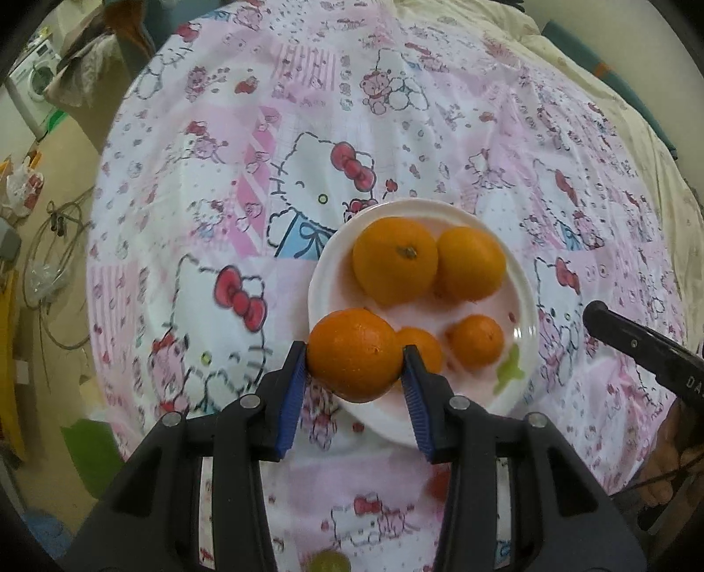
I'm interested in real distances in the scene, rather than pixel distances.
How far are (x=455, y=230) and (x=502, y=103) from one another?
31.2 cm

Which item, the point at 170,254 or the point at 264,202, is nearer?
the point at 170,254

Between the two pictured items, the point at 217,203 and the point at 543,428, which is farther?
the point at 217,203

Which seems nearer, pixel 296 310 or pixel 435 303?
pixel 296 310

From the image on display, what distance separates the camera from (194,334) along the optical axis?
15.1 centimetres

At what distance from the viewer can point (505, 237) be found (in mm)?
246

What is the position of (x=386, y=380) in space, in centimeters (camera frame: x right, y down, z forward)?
(1.4, 4.0, 10.5)

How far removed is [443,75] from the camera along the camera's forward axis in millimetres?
315

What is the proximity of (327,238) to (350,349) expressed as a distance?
127 millimetres

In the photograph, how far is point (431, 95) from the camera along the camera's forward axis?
29.5cm

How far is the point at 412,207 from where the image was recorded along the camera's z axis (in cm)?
21.8

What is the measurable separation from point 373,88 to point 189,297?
0.988 feet

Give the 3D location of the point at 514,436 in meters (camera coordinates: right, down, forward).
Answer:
(0.048, 0.046, 0.061)

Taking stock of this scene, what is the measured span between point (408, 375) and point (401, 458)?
0.119m

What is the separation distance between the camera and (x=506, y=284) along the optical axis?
8.83 inches

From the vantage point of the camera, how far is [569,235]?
0.261 meters

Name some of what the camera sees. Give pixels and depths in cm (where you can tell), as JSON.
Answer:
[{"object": "green fruit", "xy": [328, 562]}, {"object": "white plate", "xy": [526, 304], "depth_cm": 21.1}, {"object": "Hello Kitty cloth", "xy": [229, 211], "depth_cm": 19.0}]

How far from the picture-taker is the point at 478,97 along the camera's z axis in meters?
0.312
